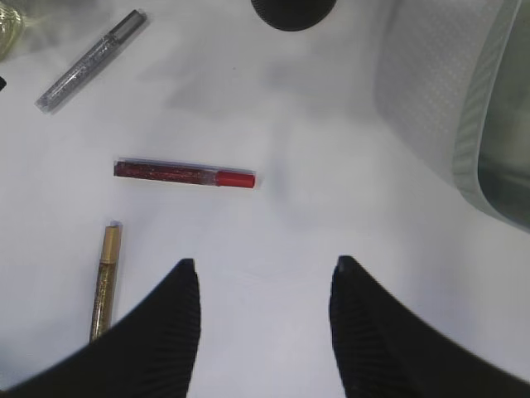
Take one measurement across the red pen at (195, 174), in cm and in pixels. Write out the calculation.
Actual size ≈ 12.9 cm
Edges: (114, 166), (256, 180)
Size in pixels = √((256 − 114)² + (180 − 166)²) = 143 px
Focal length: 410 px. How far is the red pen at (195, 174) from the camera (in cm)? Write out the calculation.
Distance = focal length × actual size ÷ size in pixels = 410 × 12.9 ÷ 143 = 37.0 cm
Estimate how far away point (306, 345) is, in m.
0.349
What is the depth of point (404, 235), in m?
0.338
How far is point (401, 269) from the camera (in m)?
0.338
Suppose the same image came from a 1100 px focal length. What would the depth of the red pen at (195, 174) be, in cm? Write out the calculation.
Distance = focal length × actual size ÷ size in pixels = 1100 × 12.9 ÷ 143 = 99.2 cm
